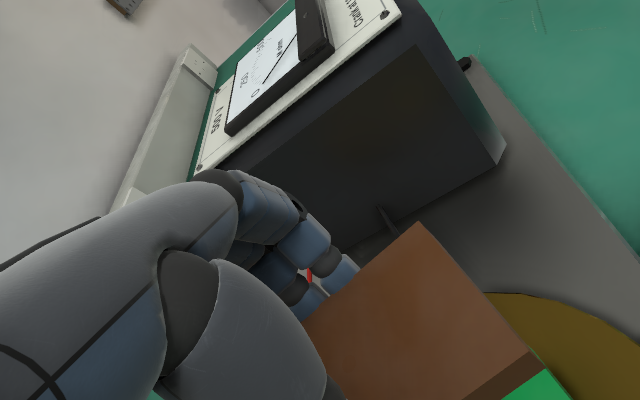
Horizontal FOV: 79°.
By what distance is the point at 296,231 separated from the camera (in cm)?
15.0

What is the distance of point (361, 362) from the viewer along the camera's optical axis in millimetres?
132

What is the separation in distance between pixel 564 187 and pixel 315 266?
166 mm

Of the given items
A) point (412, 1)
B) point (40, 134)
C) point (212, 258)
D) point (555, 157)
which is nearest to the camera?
point (212, 258)

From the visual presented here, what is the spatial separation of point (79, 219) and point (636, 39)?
65.4 cm

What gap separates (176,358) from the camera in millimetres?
67

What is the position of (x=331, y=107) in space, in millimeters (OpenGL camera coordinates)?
(6, 51, -214)

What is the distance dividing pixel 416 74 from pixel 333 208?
10.6 cm

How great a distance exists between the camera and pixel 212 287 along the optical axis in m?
0.07

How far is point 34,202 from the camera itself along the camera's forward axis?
1.721 feet

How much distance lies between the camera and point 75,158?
61.0 centimetres

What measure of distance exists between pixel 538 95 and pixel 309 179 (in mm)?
185

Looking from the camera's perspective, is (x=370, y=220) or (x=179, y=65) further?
(x=179, y=65)

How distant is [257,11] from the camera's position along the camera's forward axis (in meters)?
1.75

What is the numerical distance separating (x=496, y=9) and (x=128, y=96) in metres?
0.69

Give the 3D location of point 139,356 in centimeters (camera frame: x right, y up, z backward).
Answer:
(-2.6, -2.3, -5.6)

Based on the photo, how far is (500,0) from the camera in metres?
0.38

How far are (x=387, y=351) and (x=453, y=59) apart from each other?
15.9 cm

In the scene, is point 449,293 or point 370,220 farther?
point 370,220

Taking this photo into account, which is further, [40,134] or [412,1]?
[40,134]

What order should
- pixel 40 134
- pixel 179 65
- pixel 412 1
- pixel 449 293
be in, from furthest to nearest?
pixel 179 65 > pixel 40 134 > pixel 412 1 > pixel 449 293

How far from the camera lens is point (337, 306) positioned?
15.2 cm

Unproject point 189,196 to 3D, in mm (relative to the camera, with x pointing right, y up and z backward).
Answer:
(-31, 1, -92)
